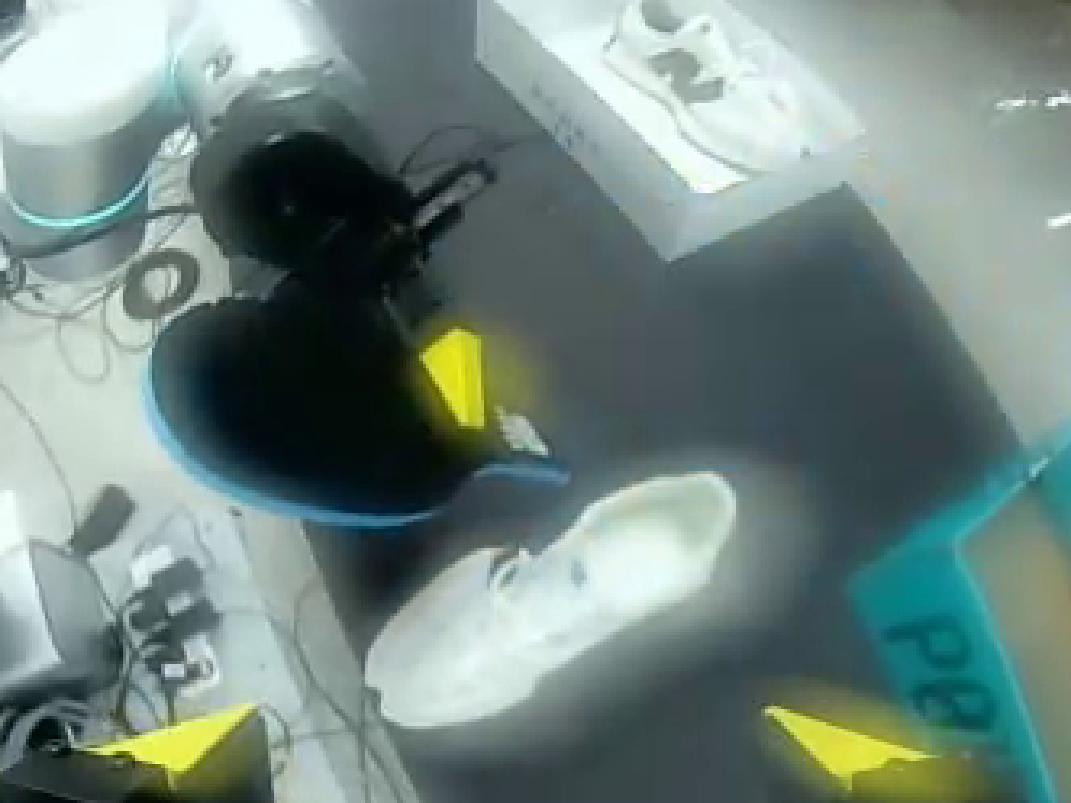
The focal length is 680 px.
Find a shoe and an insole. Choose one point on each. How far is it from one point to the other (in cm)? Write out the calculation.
Shoe: pixel (550, 598), depth ≈ 41.1 cm
Insole: pixel (301, 417), depth ≈ 19.4 cm
Difference in the image plane ≈ 12.4 cm
Depth difference = 41.1 - 19.4 = 21.7 cm
Total distance = sqrt(difference in the image plane^2 + depth difference^2) = sqrt(12.4^2 + 21.7^2) = 25.0 cm
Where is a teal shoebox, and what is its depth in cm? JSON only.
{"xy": [1059, 627], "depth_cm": 54.3}
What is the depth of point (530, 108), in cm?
68.9
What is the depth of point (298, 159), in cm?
24.0
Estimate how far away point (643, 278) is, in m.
0.633
